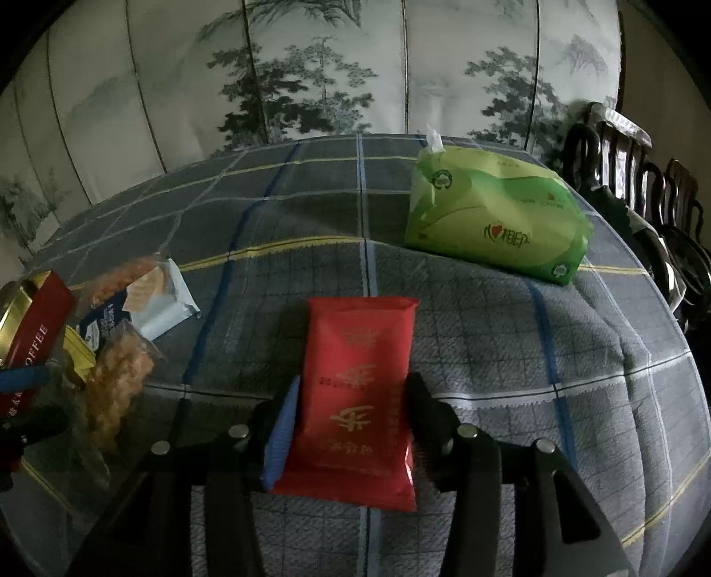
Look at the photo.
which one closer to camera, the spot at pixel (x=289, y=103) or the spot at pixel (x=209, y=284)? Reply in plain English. The spot at pixel (x=209, y=284), by the look of it.
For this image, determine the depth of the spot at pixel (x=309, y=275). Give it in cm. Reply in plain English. The camera is 17.9 centimeters from the spot at pixel (x=309, y=275).
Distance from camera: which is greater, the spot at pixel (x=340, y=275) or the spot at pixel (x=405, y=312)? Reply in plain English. Looks like the spot at pixel (x=340, y=275).
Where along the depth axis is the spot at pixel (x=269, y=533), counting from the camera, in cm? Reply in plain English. Estimated at 8.2 centimeters.
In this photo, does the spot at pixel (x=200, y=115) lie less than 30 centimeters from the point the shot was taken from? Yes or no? No
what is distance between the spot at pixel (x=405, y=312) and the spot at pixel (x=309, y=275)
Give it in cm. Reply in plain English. Somewhere around 7.3 centimeters.
